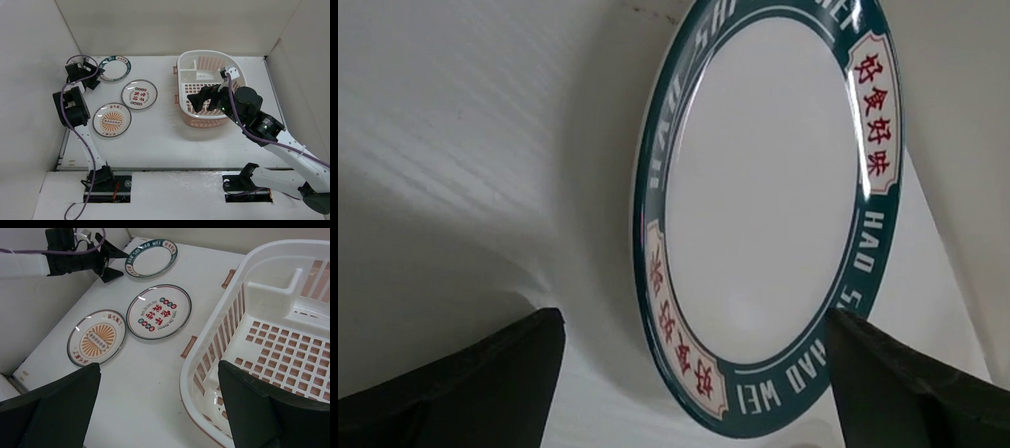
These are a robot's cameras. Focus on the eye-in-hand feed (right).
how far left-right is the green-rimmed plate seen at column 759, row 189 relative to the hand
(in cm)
2.7 centimetres to the right.
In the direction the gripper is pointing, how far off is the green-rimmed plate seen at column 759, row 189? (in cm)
About 8.2 centimetres.
